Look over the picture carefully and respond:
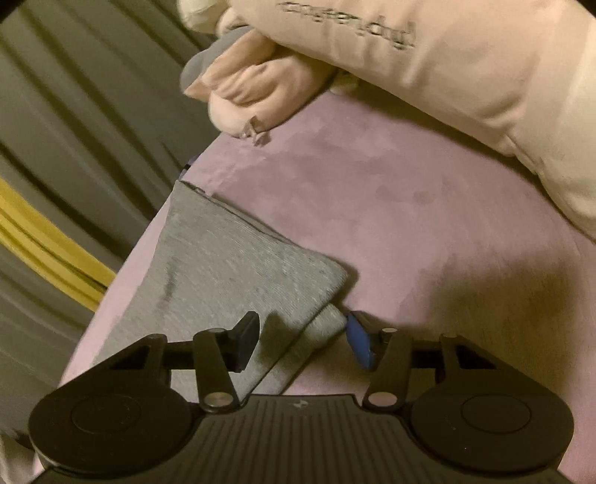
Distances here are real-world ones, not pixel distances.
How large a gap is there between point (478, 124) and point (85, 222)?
4.185ft

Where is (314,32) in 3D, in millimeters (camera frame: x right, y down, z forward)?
(10, -167, 164)

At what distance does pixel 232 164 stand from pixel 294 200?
0.548 ft

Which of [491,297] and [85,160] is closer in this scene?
[491,297]

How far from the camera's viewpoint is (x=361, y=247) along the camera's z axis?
0.601ft

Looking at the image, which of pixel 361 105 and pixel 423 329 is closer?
pixel 423 329

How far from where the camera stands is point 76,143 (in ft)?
2.535

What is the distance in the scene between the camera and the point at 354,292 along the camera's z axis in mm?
169

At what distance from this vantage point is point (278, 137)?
0.334 meters

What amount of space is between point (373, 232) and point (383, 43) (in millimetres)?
128

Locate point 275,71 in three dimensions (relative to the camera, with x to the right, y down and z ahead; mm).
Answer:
(-32, -218, 288)

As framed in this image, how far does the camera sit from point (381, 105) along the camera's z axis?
25.8 cm

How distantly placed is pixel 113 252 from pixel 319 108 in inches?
44.14

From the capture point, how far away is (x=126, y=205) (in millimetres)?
1008

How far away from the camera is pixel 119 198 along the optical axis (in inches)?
38.46

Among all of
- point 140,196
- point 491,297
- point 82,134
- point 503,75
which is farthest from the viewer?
point 140,196

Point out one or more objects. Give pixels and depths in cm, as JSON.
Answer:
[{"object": "grey pants", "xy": [238, 282], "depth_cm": 20.8}, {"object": "pink soft toy", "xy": [257, 93], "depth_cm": 30.0}]

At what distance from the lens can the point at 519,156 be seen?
0.121 metres
